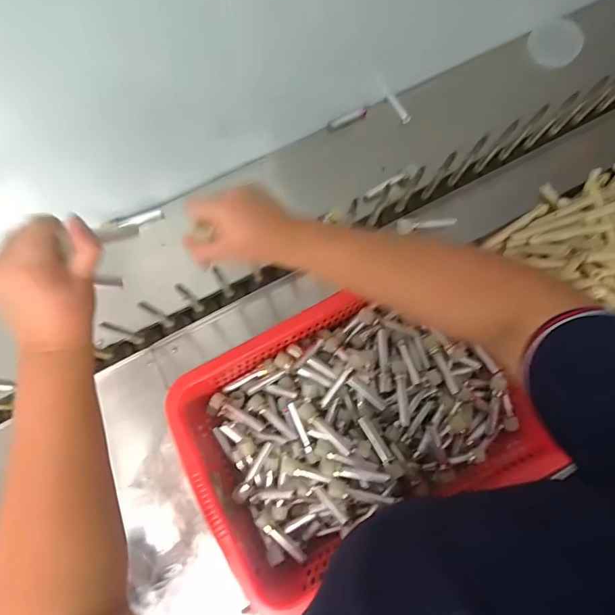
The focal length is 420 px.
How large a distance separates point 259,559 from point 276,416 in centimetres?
20.0

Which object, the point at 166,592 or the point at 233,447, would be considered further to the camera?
the point at 233,447

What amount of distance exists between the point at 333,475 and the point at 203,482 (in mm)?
185

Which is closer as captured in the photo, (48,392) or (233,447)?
(48,392)

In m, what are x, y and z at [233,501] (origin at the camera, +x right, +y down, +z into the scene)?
(-0.109, 0.285, 0.608)

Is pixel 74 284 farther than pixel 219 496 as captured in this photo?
No

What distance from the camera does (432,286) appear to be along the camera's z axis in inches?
15.86

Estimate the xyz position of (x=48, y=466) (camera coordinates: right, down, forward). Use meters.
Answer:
(-0.199, 0.123, 0.316)

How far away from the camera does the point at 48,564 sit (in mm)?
304

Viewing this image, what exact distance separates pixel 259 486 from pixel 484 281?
46.8cm

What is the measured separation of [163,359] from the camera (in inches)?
25.19

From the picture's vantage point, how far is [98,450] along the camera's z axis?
354mm

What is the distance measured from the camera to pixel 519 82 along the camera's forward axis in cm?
75.5

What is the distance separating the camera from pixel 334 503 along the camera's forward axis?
0.598m

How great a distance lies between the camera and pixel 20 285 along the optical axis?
30.6 centimetres

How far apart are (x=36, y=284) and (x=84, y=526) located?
0.637 feet

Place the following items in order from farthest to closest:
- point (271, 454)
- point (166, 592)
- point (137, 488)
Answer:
point (271, 454), point (137, 488), point (166, 592)

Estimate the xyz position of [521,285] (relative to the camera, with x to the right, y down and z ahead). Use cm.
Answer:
(18.1, -1.8, 35.7)

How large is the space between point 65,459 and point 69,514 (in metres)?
0.042

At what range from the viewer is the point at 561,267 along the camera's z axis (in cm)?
64.4

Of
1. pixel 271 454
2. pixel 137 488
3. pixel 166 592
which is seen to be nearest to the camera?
pixel 166 592

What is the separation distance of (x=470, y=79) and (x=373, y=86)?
18.7 cm

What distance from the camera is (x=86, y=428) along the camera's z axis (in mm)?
345
